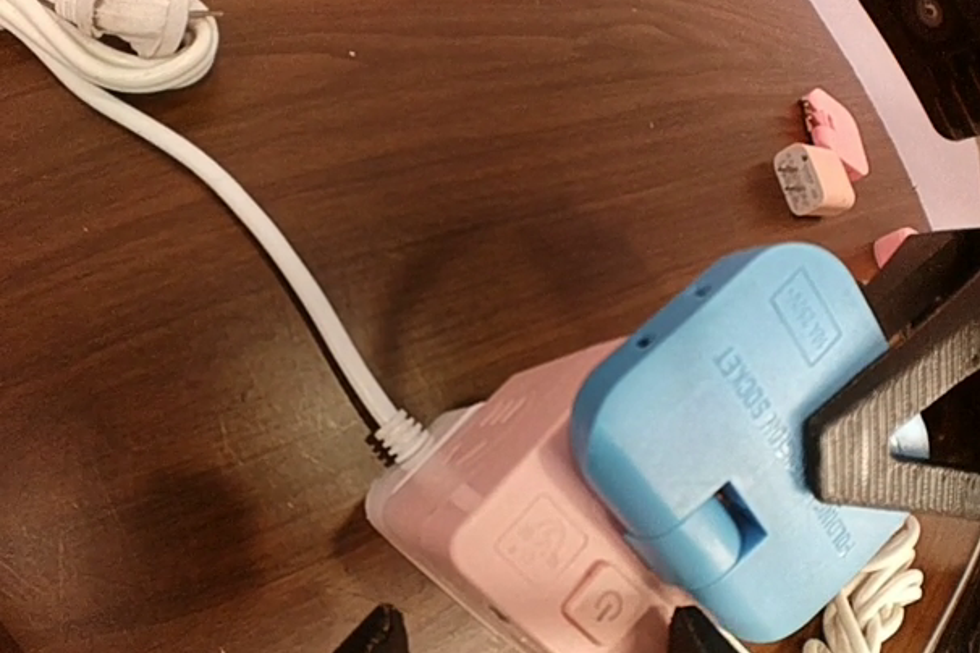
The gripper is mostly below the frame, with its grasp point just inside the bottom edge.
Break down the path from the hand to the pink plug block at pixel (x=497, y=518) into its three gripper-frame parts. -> 0.3 inches to the left / 1.1 inches up / 0.1 inches forward
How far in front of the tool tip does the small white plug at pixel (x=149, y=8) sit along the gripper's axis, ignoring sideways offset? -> 3.3 inches
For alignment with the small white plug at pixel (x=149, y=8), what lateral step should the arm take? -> 4.7 inches to the left
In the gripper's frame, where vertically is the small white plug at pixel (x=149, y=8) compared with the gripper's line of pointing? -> 5.3 inches up
